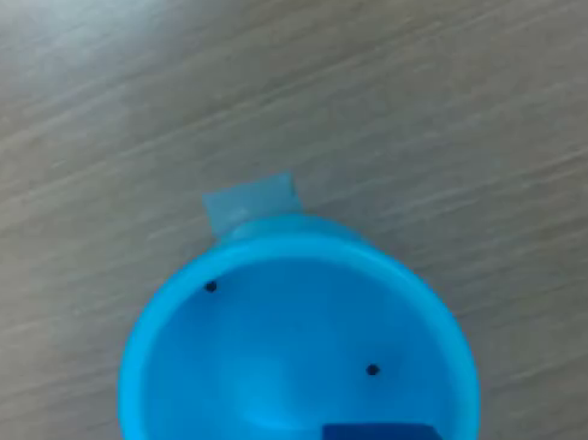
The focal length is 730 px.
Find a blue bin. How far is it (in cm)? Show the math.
Location: (144, 372)
Edge pixels: (123, 431), (443, 305)
Size in the image = sqrt((443 - 123)^2 + (431 - 305)^2) = 344 px
True size ≈ 9.7 cm
Depth = focal length * true size / size in the image = 730 * 9.7 / 344 = 20.6 cm
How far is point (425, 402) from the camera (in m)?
0.231
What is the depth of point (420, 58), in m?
0.250
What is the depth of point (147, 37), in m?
0.254
